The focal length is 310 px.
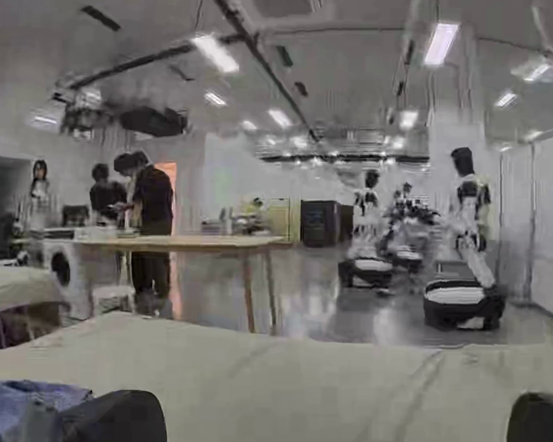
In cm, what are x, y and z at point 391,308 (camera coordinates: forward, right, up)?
(288.0, 116.7, -89.1)

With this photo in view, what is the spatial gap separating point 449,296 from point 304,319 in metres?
1.33

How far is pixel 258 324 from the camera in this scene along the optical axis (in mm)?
2627

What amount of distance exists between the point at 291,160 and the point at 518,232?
6109 mm

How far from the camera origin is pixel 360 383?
73.5 cm

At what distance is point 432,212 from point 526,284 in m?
1.69

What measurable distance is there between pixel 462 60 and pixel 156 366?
23.066 ft

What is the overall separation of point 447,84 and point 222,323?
19.610 ft

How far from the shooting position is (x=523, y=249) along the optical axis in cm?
265.2

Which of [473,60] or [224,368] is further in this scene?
[473,60]

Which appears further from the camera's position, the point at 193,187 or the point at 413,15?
the point at 193,187

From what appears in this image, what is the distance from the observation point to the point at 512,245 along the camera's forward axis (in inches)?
115.53

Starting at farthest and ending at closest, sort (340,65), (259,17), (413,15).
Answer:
1. (340,65)
2. (413,15)
3. (259,17)

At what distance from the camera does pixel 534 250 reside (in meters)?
2.42

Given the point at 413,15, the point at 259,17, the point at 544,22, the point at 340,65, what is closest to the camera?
the point at 544,22

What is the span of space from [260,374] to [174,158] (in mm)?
7568

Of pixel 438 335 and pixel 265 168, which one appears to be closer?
pixel 438 335

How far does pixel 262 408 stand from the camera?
2.121 ft

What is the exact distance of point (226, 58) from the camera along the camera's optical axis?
176.23 inches

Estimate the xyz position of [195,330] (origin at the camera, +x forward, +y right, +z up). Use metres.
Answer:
(1.190, -0.346, -0.439)

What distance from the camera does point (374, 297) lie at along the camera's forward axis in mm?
3300

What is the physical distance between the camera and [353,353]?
94.4 cm

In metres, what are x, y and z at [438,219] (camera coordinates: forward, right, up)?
(2.167, 1.264, 0.033)
